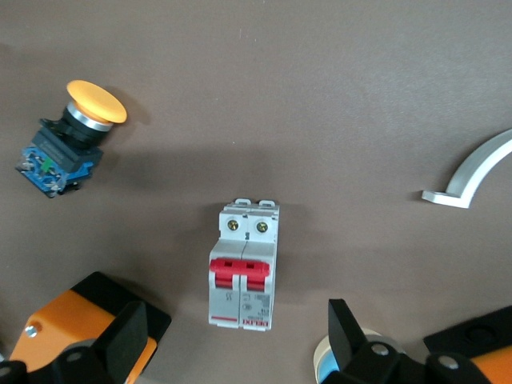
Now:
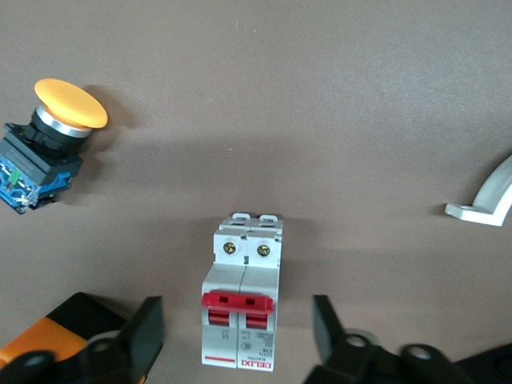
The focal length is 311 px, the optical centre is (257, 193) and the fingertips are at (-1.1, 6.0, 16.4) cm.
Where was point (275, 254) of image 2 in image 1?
[272, 231]
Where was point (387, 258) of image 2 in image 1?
[372, 239]
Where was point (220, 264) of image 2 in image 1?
[224, 239]
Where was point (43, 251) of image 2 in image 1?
[66, 233]
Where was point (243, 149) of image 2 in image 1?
[245, 142]
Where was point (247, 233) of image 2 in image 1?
[248, 213]
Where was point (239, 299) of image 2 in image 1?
[241, 264]
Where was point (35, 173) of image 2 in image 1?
[65, 161]
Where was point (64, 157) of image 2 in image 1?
[88, 148]
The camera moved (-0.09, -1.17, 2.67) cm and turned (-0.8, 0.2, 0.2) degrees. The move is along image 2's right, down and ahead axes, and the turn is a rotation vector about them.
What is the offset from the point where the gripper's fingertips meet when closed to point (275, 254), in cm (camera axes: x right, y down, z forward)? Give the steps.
In image 1: (272, 231)
Lens distortion: small
With the camera's turn undone = (272, 231) rotated by (0.8, -0.2, -0.2) degrees = (271, 227)
Disparity in y = 227 - 254 = -27 px
Pixels from centre = 227 - 193 = 34 px
Depth = (focal length * move down - pixels from centre * move ahead) / disparity = (311 * (-1.17) - 34 * 2.67) / (-27) = (-363.87 - 90.78) / (-27) = -454.65 / (-27) = 16.8 cm
Right of the camera = (x - centre x) * depth / focal length = (275 - 257) * 16.8 / 311 = 1.0 cm
Down from the camera = (y - centre y) * depth / focal length = (254 - 193) * 16.8 / 311 = 3.3 cm
Offset = (right, down, depth) - fingertips = (1.0, 3.3, 16.8) - (-1.1, 6.0, 16.4) = (2.1, -2.7, 0.4) cm
Between the fingers? no
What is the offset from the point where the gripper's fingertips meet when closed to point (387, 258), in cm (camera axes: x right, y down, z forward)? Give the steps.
In image 1: (372, 239)
Lens distortion: small
With the camera's turn undone = (372, 239) rotated by (0.8, -0.2, -0.2) degrees = (371, 234)
Disparity in y = 234 - 258 = -24 px
Pixels from centre = 234 - 193 = 41 px
Depth = (focal length * move down - pixels from centre * move ahead) / disparity = (311 * (-1.17) - 41 * 2.67) / (-24) = (-363.87 - 109.47) / (-24) = -473.34 / (-24) = 19.7 cm
Right of the camera = (x - centre x) * depth / focal length = (387 - 257) * 19.7 / 311 = 8.2 cm
Down from the camera = (y - centre y) * depth / focal length = (258 - 193) * 19.7 / 311 = 4.1 cm
Offset = (right, down, depth) - fingertips = (8.2, 4.1, 19.7) - (-1.1, 6.0, 16.4) = (9.3, -1.9, 3.3) cm
Between the fingers? no
